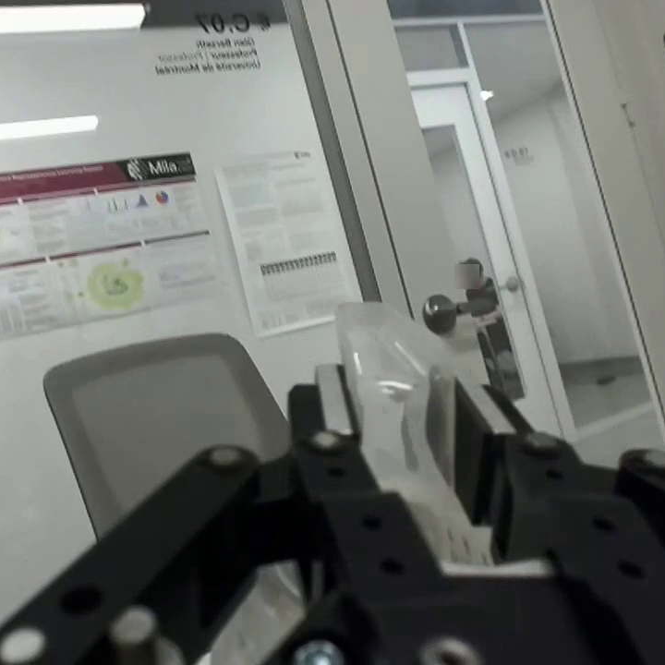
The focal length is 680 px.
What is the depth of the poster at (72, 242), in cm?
205.3
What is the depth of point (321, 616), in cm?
8.9
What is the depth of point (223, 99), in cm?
220.5
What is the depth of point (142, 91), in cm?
212.1
